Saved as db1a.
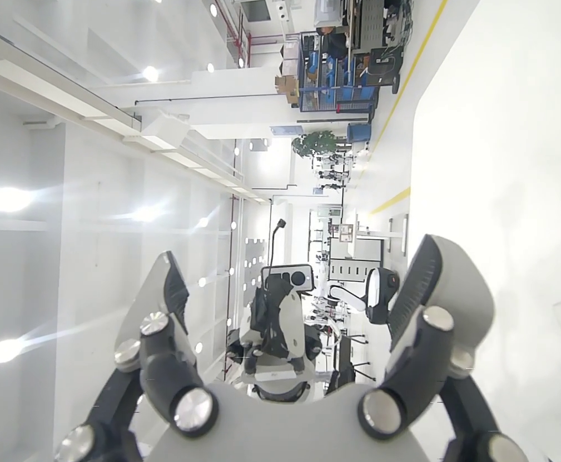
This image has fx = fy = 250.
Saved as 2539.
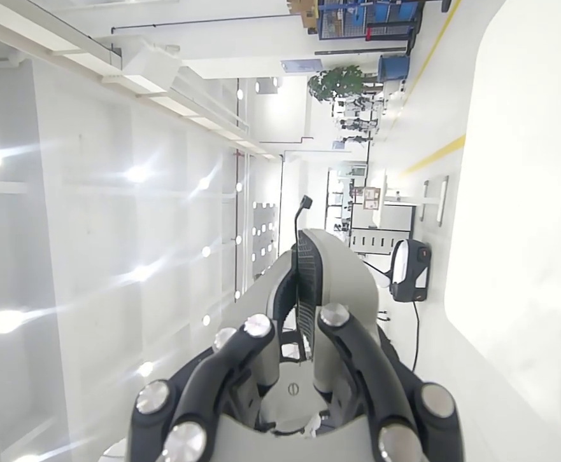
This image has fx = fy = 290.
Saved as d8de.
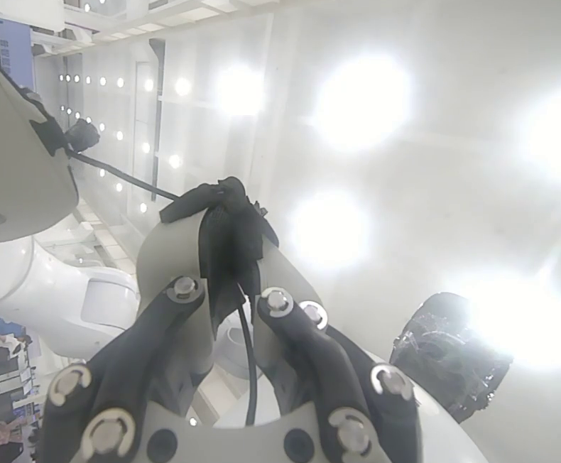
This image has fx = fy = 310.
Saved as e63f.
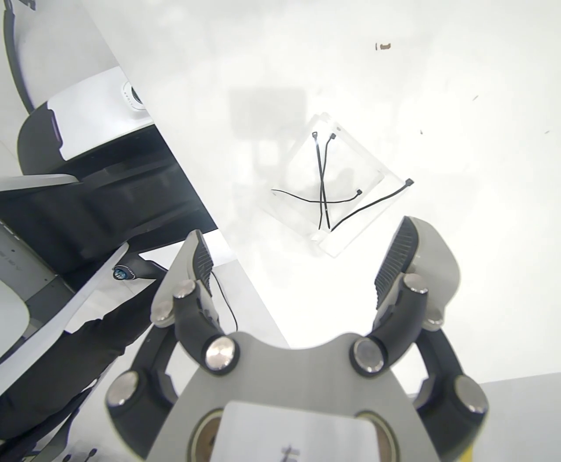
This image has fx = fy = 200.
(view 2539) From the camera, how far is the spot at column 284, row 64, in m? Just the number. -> 4.84
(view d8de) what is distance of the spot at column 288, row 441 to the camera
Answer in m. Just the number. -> 0.07
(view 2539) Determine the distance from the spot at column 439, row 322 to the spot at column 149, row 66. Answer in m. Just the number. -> 5.34
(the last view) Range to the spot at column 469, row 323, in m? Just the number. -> 0.28
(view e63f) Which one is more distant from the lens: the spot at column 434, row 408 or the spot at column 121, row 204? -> spot at column 121, row 204
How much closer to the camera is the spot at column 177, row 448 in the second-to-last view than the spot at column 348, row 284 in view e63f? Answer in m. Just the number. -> 0.20
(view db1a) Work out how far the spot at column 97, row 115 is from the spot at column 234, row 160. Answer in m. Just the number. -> 4.11
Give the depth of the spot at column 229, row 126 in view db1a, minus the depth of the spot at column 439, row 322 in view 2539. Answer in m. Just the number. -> 2.45
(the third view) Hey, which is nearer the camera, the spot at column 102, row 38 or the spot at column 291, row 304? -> spot at column 291, row 304
